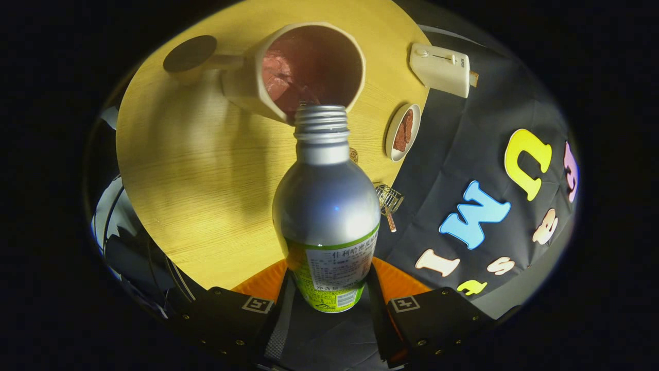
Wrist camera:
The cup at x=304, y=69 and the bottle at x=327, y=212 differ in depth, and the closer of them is the bottle.
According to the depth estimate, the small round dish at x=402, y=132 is 443 millimeters from the camera.
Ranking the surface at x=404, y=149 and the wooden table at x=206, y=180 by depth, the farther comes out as the surface at x=404, y=149.
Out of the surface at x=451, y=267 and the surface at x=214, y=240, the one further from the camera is the surface at x=451, y=267.
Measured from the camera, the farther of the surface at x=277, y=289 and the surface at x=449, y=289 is the surface at x=277, y=289.
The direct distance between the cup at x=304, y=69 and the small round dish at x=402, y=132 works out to 383 millimeters.
